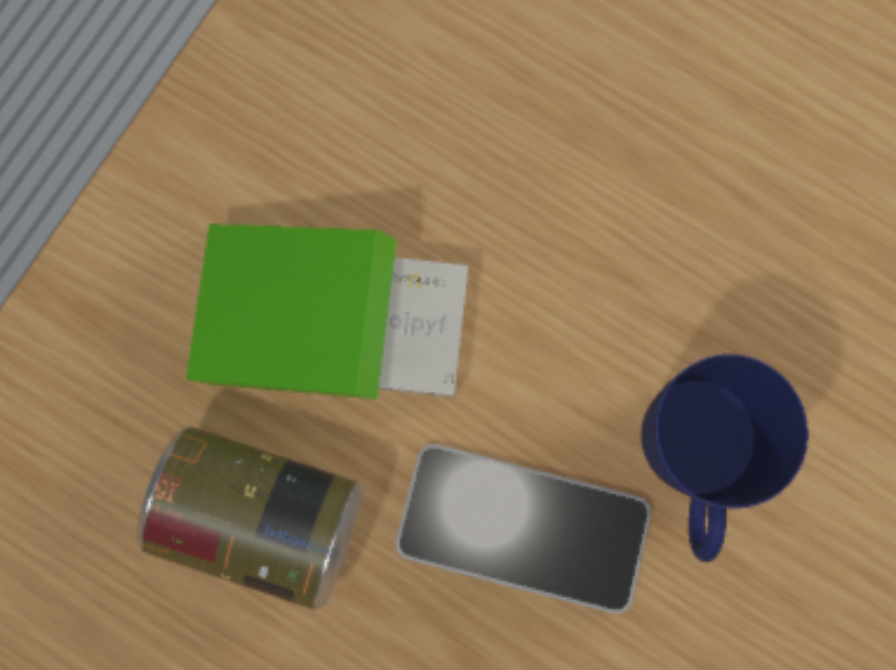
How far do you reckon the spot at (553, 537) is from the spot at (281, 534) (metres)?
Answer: 0.165 m
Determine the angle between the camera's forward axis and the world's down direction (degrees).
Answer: 6°
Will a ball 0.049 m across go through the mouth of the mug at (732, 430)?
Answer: yes
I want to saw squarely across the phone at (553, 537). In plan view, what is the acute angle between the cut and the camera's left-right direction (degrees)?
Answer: 75°
